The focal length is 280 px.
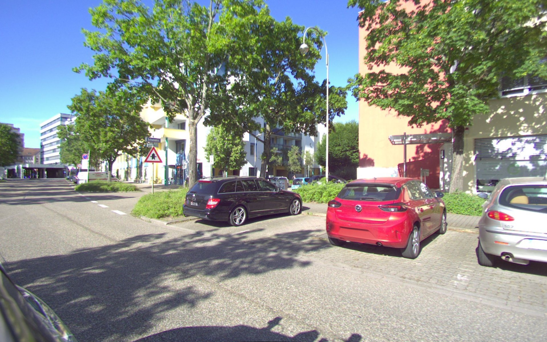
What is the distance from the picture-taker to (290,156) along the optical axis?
49603 mm

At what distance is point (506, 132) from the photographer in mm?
12996

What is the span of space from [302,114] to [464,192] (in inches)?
326

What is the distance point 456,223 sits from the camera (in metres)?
7.65

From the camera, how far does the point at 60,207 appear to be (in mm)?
12705

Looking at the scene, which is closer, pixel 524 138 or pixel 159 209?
pixel 159 209

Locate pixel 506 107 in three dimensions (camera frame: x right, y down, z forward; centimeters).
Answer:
(1087, -278, 1305)

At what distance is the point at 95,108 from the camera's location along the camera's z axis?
91.5ft

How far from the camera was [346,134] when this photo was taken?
27094mm

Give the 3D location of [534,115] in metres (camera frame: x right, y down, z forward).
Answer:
(11.57, -2.31, 12.38)

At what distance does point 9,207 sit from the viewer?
40.1 feet

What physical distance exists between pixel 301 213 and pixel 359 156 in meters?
18.2

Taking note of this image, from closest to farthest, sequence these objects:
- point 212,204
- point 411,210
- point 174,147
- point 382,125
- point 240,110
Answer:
1. point 411,210
2. point 212,204
3. point 240,110
4. point 382,125
5. point 174,147

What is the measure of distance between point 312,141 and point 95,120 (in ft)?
136

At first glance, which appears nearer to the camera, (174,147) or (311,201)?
(311,201)

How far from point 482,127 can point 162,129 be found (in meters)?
34.5

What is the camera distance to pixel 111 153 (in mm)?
27436

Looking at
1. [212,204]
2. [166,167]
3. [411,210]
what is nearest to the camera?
[411,210]

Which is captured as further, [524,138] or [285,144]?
[285,144]

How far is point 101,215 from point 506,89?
59.4 feet

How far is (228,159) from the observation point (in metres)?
34.0

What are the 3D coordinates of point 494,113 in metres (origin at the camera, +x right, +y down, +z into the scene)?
(10.54, -2.56, 13.31)

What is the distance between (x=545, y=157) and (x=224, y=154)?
27.6 metres
